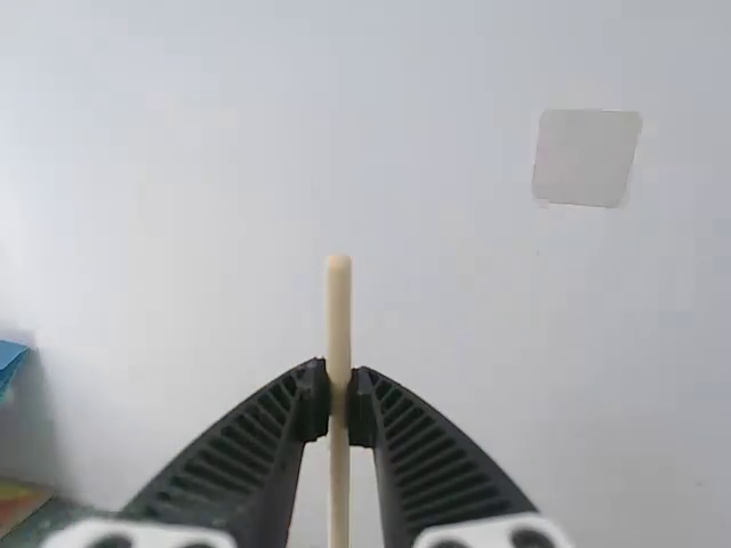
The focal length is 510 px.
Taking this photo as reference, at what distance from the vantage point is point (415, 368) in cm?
40.3

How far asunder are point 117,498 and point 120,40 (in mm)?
455

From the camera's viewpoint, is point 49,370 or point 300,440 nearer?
point 300,440

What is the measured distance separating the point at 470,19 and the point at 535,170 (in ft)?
0.325

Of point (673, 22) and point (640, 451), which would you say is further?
point (640, 451)

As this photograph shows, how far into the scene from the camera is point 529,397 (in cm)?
38.4

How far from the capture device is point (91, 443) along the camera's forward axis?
20.99 inches

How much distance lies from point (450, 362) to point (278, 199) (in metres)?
0.180

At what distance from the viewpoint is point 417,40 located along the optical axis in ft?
1.051

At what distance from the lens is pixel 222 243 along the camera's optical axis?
412 millimetres

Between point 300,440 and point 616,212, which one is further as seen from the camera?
point 616,212

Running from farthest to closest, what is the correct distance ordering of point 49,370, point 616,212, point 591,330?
point 49,370 > point 591,330 > point 616,212

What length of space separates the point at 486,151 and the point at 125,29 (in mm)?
272

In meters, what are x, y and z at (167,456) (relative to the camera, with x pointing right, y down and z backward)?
(-0.207, 0.179, -0.511)

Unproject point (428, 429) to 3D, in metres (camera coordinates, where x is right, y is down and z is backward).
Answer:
(0.010, 0.030, -0.099)

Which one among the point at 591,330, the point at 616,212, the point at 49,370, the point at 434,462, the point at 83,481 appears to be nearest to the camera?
the point at 434,462

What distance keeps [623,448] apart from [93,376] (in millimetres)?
471

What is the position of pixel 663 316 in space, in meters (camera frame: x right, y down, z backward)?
(0.187, 0.028, -0.338)

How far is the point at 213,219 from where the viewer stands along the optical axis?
407 millimetres

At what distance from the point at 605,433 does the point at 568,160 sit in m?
0.200

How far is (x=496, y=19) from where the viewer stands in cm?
30.5

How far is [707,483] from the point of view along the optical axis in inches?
14.41

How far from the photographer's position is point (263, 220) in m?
0.395
